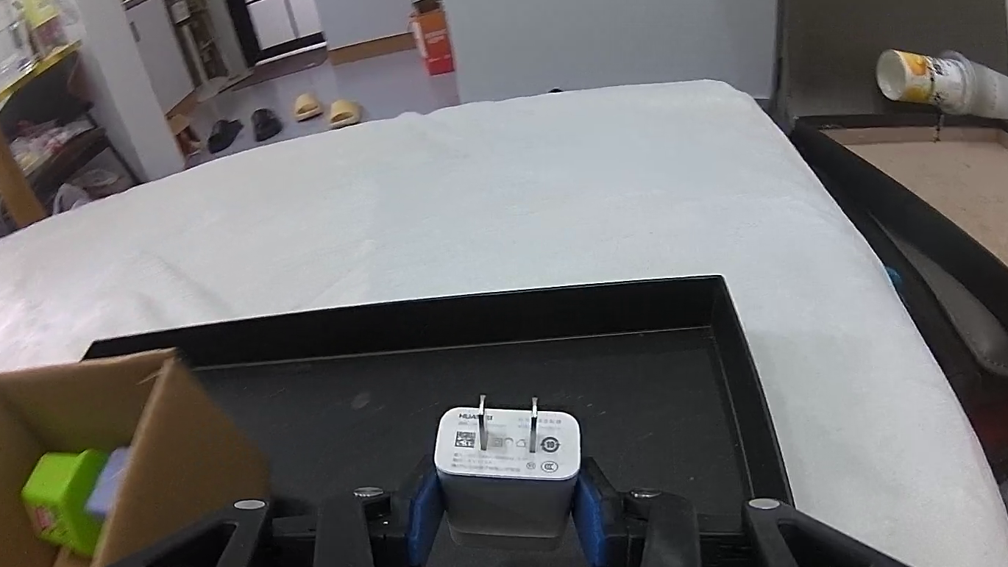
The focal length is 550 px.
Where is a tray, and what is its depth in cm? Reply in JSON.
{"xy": [344, 397], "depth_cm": 27.2}
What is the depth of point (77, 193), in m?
1.03
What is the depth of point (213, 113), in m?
2.18
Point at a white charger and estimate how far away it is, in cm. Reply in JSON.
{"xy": [508, 467], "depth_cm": 10.9}
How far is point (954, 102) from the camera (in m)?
0.43
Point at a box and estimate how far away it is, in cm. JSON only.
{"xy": [430, 25], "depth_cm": 180.7}
